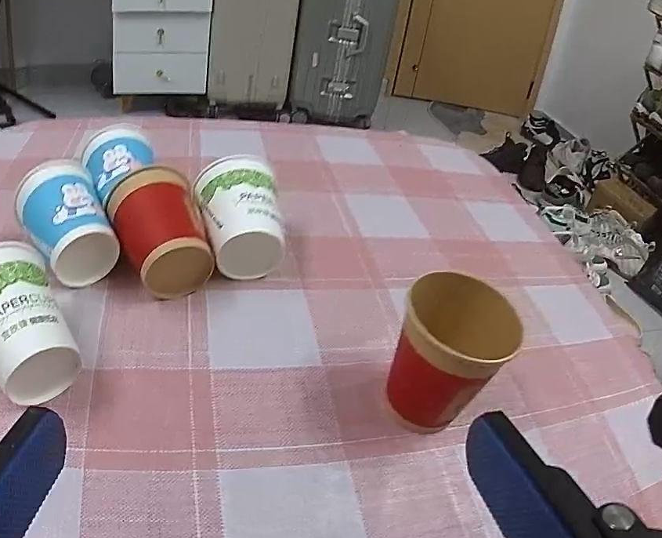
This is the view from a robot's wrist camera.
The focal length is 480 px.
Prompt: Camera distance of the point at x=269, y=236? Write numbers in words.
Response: forty centimetres

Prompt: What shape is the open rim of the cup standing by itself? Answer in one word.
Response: Round

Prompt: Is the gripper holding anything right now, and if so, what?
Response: Nothing, it's empty

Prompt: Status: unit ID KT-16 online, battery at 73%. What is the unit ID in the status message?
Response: The unit ID is KT-16.

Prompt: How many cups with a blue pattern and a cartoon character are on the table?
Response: There are two blue cartoon cups.

